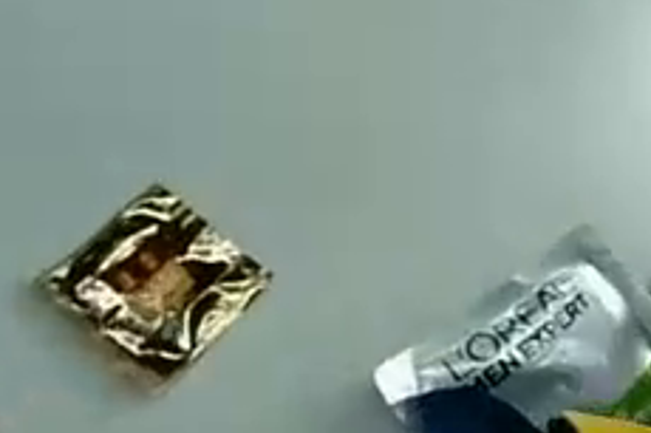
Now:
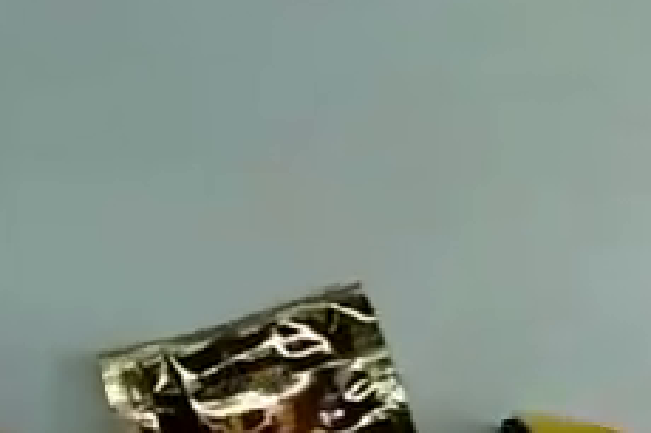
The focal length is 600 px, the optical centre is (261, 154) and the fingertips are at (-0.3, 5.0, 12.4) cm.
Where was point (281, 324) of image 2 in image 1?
[127, 217]
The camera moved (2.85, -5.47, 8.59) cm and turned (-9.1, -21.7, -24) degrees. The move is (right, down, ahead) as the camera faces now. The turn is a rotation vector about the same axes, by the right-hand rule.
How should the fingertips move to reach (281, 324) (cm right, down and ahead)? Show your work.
Match in image 1: (127, 217)
Lens distortion: small
Without the rotation = (127, 217) rotated by (9.1, 21.7, 24) degrees = (357, 111)
Shift in y = 111 - 324 = -213 px
Pixels from centre = 111 - 154 = -43 px
Depth = (focal length * move down - pixels from centre * move ahead) / shift = (600 * (-5.47) - (-43) * 8.59) / (-213) = (-3282 - (-369.37)) / (-213) = -2912.63 / (-213) = 13.7 cm
Right of the camera = (x - centre x) * depth / focal length = (281 - 261) * 13.7 / 600 = 0.5 cm
Down from the camera = (y - centre y) * depth / focal length = (324 - 154) * 13.7 / 600 = 3.9 cm
From the fingertips = (right, down, depth) - fingertips = (0.5, 3.9, 13.7) - (-0.3, 5.0, 12.4) = (0.8, -1.1, 1.3) cm
If I closed now, would that point be between the fingertips? maybe
